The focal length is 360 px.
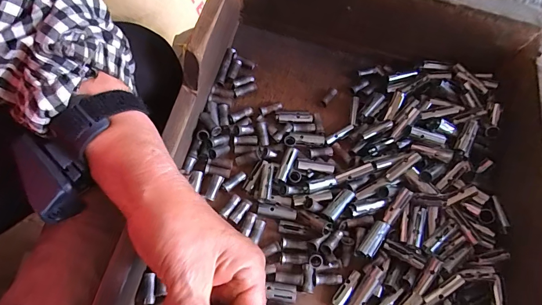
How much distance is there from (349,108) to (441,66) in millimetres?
114

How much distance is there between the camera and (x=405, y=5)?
0.357 metres

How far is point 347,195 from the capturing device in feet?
1.112

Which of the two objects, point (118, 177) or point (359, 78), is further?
point (359, 78)

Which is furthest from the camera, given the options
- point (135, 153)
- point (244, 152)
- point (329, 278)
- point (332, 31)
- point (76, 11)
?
point (332, 31)

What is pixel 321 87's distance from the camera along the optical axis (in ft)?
1.364

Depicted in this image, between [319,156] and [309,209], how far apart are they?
65mm

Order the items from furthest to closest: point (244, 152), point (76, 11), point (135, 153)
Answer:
point (244, 152) → point (76, 11) → point (135, 153)

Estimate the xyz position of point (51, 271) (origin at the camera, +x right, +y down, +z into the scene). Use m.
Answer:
(-0.189, 0.102, 0.311)

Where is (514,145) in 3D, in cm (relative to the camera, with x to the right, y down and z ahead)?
(24.1, -0.7, 35.7)

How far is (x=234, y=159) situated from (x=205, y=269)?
161 mm

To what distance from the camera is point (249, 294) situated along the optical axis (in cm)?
22.1

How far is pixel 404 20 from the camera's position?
37.5 cm

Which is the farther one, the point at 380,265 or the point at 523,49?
the point at 523,49

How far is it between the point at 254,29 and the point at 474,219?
0.317m

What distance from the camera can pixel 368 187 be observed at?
347 mm

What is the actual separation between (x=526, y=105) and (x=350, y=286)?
252 millimetres

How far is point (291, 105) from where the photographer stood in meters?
0.399

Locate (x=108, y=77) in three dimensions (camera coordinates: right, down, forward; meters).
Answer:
(-0.122, -0.056, 0.270)

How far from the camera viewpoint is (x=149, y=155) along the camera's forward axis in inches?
9.40

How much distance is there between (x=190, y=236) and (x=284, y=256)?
13.1cm

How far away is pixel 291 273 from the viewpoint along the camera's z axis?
32.3 cm

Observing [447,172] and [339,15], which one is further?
[339,15]
